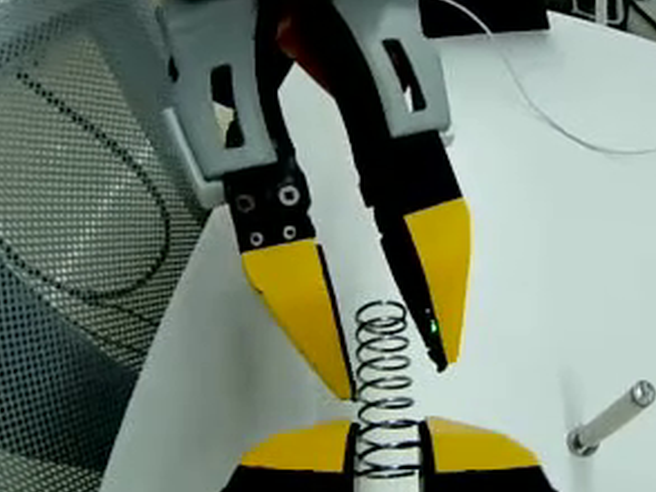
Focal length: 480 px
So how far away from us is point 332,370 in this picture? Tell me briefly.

13 centimeters, roughly.

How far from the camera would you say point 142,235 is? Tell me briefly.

29 centimeters, roughly.

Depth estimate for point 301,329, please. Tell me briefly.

13 centimeters.

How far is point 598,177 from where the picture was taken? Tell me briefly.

34 centimeters from the camera.

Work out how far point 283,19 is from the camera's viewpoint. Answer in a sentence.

The camera is 15 centimeters from point 283,19.

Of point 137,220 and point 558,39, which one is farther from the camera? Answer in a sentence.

It would be point 558,39.

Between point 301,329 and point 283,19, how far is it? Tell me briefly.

Somewhere around 11 centimeters.

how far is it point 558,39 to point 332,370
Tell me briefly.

62 centimeters or so.

